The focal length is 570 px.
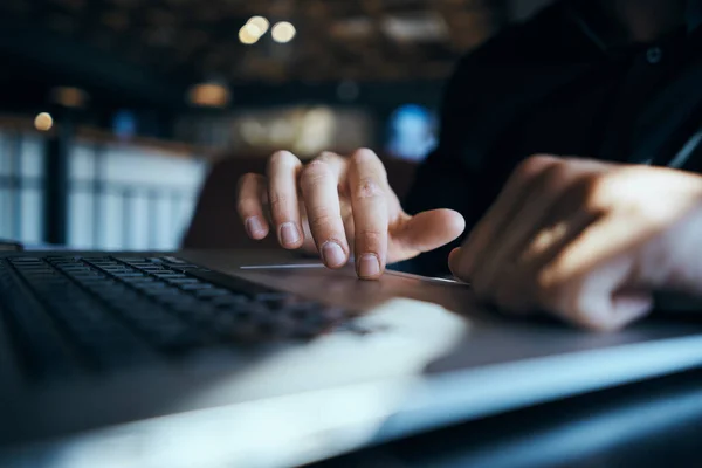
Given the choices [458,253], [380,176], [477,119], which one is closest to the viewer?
[458,253]

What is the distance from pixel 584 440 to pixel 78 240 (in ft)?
13.8

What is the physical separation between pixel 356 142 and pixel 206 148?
16.4ft

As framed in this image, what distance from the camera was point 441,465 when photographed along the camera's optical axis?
8.0 inches

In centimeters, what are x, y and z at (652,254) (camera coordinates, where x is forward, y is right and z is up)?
(30, 16, -1)

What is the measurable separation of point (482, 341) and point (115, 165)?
421cm

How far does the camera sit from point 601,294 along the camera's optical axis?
302 millimetres

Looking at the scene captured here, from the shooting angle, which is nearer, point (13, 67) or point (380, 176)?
point (380, 176)

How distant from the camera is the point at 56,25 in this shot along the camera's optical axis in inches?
258

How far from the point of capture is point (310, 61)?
303 inches

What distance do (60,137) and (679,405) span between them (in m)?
3.66

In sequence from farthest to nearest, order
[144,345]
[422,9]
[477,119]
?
[422,9] → [477,119] → [144,345]

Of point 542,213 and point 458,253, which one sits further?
point 458,253

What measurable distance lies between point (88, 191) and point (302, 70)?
4.86 meters

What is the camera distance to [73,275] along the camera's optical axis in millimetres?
392

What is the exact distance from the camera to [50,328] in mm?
221

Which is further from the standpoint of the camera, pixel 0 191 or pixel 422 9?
pixel 422 9

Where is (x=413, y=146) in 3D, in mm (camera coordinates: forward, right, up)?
(8844, 965, 1343)

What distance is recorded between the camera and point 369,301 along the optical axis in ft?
1.20

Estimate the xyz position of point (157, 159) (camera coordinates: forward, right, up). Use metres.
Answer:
(4.45, -1.50, 0.58)

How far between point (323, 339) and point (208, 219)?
111 cm

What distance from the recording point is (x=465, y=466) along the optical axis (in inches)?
8.0

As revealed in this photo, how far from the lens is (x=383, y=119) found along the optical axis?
920cm
